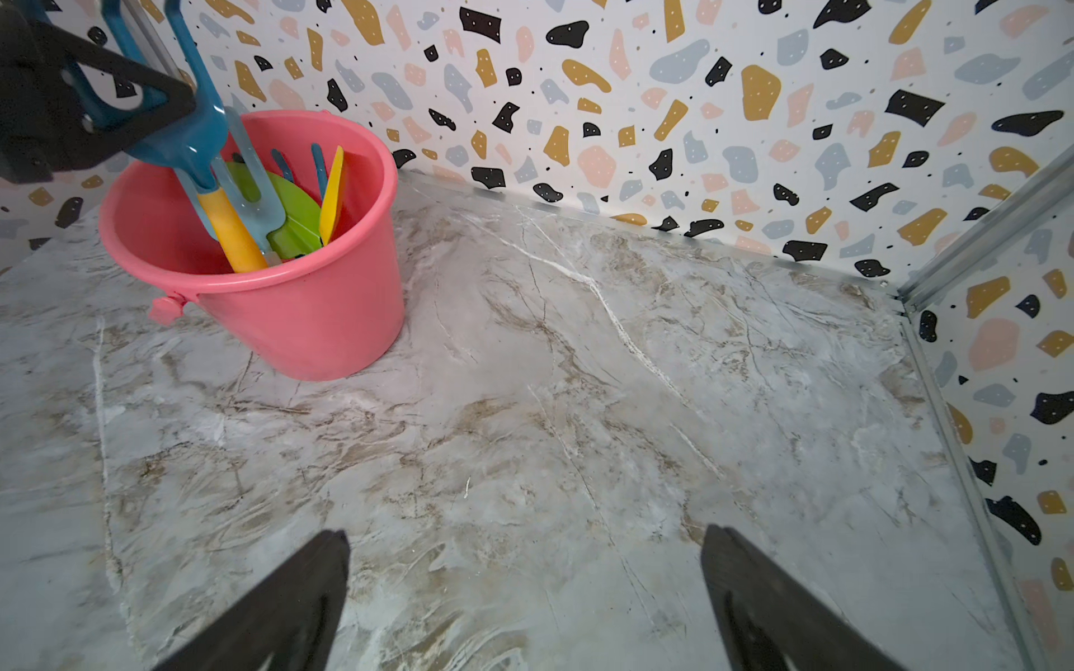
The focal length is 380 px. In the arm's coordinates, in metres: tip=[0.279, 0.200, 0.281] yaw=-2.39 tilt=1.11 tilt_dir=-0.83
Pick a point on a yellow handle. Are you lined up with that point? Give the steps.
Yellow handle: at (236, 241)
Going straight down, the gripper lands at: (519, 610)
Offset right in the picture ≈ -0.232 m
Offset up in the picture ≈ 0.214 m
Picture right, in the arm's axes = (cos(yaw), sin(yaw)) = (cos(-2.39), sin(-2.39)) = (-0.731, -0.683)
Picture up, in the arm's axes = (-sin(yaw), cos(yaw)) = (0.683, -0.731)
Move = offset right × picture right + offset up × picture up = -0.232 × (-0.731, -0.683) + 0.214 × (0.683, -0.731) = (0.316, 0.002) m
New position = tip + move = (0.279, 0.200) + (0.316, 0.002) = (0.595, 0.202) m
Distance to move = √(0.316² + 0.002²) = 0.316 m
Lined up (within 0.02 m)? 0.316 ≥ 0.02, so no
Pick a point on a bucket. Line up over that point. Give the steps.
Bucket: at (315, 313)
Going straight down, the gripper lands at: (519, 610)
Offset right in the picture ≈ -0.174 m
Offset up in the picture ≈ 0.179 m
Picture right, in the arm's axes = (cos(yaw), sin(yaw)) = (cos(-2.39), sin(-2.39)) = (-0.731, -0.683)
Picture up, in the arm's axes = (-sin(yaw), cos(yaw)) = (0.683, -0.731)
Move = offset right × picture right + offset up × picture up = -0.174 × (-0.731, -0.683) + 0.179 × (0.683, -0.731) = (0.249, -0.012) m
New position = tip + move = (0.279, 0.200) + (0.249, -0.012) = (0.528, 0.188) m
Distance to move = √(0.249² + (-0.012)²) = 0.249 m
Lined up already (within 0.02 m)? 0.249 ≥ 0.02, so no
